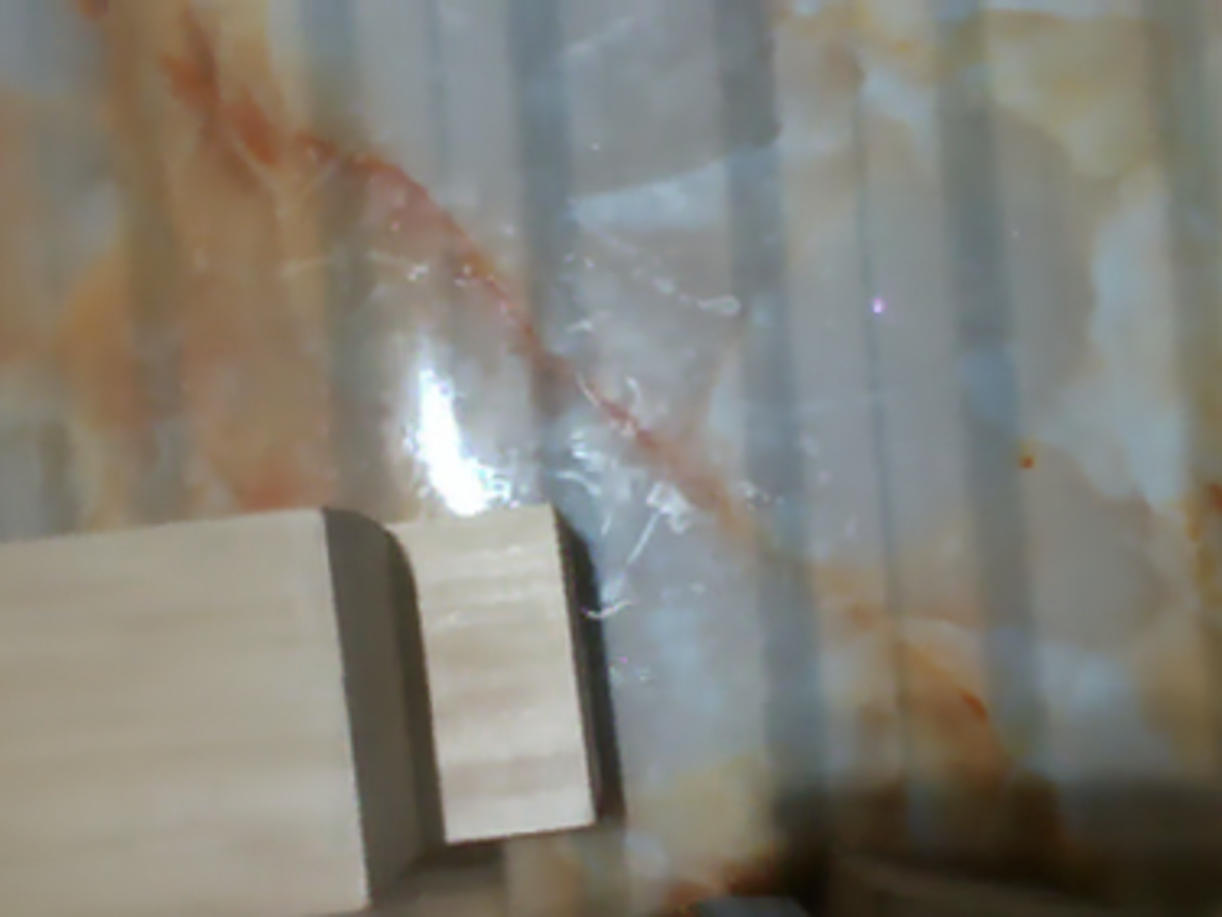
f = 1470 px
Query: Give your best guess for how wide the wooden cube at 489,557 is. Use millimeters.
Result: 27 millimeters
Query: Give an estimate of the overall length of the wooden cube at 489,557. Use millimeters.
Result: 56 millimeters
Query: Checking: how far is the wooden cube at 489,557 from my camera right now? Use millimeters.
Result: 263 millimeters
